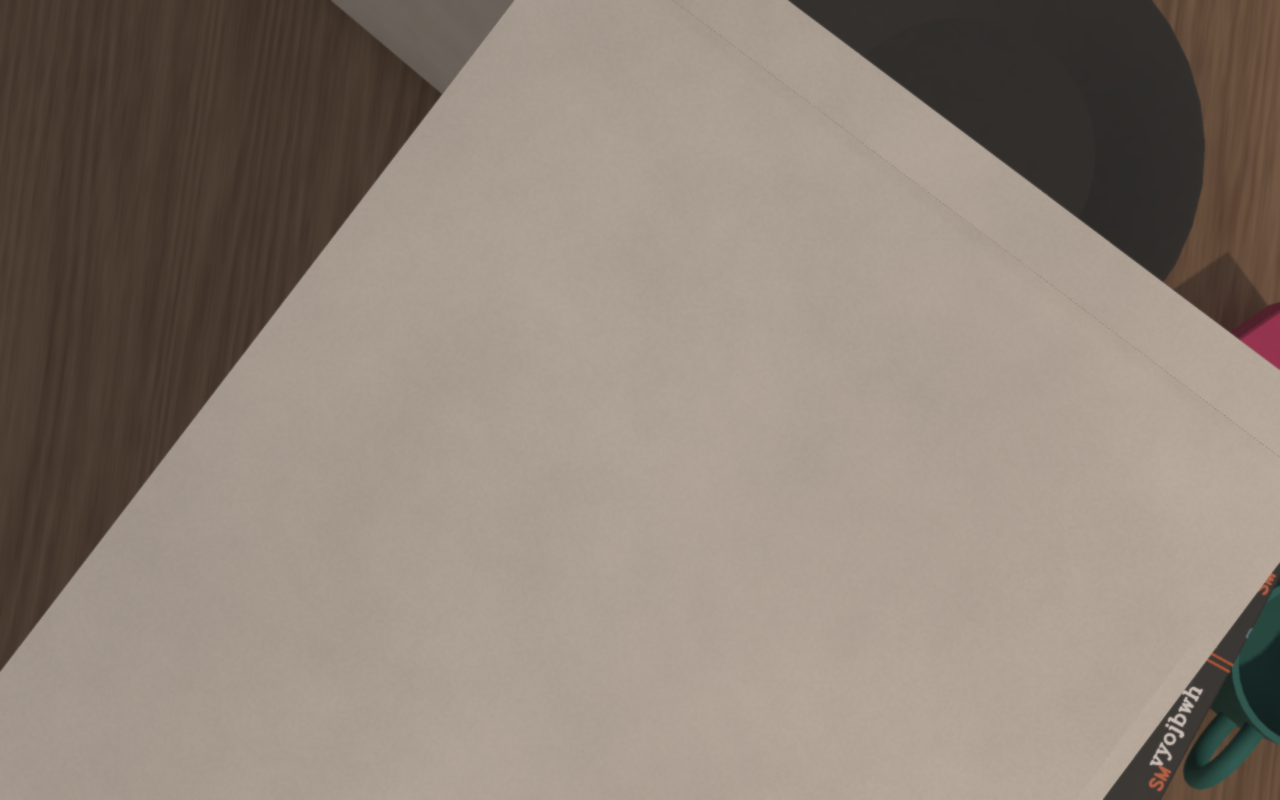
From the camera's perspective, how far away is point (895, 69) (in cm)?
104.1

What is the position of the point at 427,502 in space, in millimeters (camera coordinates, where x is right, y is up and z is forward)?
(-40, -19, 413)

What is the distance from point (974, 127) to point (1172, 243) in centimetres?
10.8

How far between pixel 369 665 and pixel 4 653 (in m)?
0.68

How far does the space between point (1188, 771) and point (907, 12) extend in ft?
1.24

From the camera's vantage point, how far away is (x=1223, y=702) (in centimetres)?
99.2

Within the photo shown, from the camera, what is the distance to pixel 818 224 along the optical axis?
1.363ft

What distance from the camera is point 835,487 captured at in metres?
0.41

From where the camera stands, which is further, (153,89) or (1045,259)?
(153,89)

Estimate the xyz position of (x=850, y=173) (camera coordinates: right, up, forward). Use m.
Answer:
(0.040, 0.043, 0.416)

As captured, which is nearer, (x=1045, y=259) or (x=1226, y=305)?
(x=1045, y=259)

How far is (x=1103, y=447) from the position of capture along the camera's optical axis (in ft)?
1.36

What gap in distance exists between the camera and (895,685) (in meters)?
0.41

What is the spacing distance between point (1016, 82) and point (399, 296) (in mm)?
679

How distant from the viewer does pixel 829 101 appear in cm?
41.6

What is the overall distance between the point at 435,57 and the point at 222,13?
0.18m

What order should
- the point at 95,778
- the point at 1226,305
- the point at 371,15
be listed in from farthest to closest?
1. the point at 1226,305
2. the point at 371,15
3. the point at 95,778

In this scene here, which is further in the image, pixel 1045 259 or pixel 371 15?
pixel 371 15

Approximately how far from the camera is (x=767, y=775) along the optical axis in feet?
1.35

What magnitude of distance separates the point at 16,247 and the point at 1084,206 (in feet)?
1.67

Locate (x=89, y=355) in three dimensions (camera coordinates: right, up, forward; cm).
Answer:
(-26.2, 2.1, 104.0)

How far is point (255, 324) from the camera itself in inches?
40.99

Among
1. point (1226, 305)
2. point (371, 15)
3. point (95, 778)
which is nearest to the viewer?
point (95, 778)
